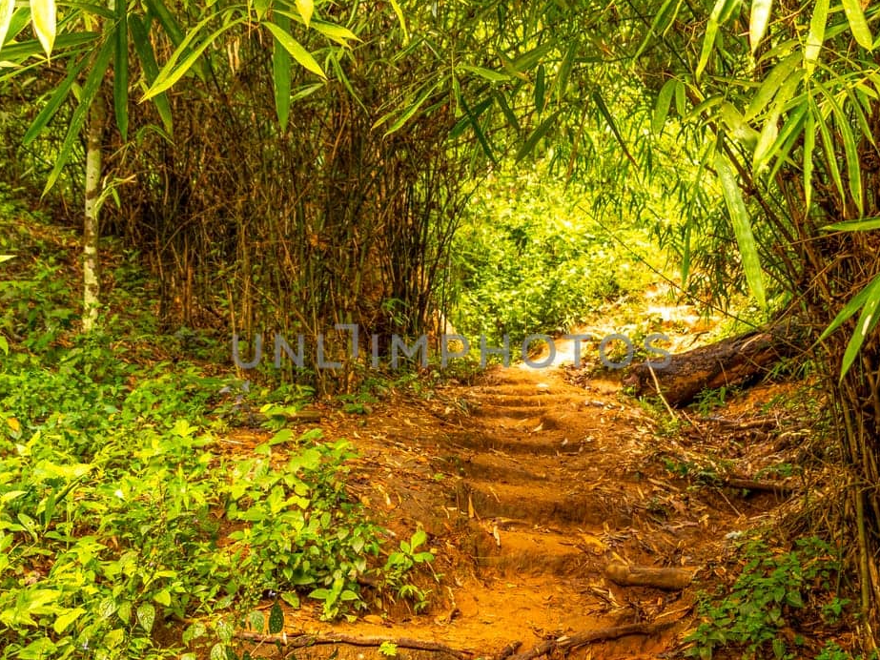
**The thin white tree trunk at 92,215 — depth? Answer in feet. Tell me briefly.**
15.8 ft.

**Check which of the tree root at 462,654 and pixel 179,298 is farther from the camera. Tell me briefly.**
Pixel 179,298.

**Pixel 258,237 closer than 7 ft to the lens?**
no

**Give me the range from the camera to pixel 284,334. Answer in feet. Tell me briefly.**
Roughly 16.4 ft.

